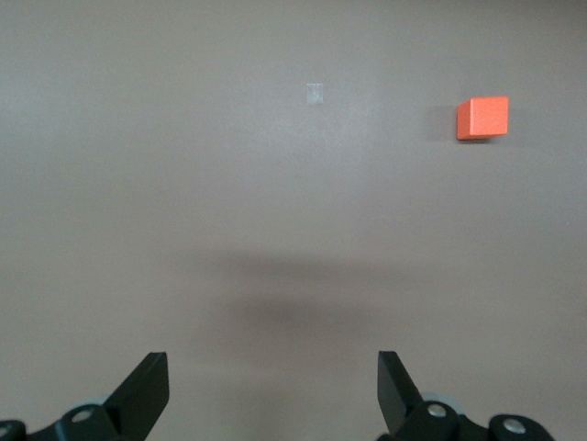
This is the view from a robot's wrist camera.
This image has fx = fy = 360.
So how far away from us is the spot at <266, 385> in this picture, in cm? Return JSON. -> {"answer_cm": 58.8}
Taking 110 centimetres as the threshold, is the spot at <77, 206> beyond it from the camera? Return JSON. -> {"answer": false}
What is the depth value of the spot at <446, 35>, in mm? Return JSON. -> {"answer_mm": 508}
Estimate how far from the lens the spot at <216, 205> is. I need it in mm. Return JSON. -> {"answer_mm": 558}
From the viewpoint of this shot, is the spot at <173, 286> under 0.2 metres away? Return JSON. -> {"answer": false}
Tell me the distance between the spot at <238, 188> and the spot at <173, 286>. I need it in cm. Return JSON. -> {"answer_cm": 19.3}
